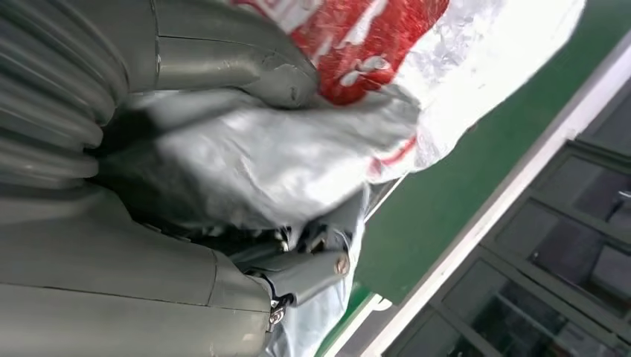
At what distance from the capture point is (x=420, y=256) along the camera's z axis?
525mm
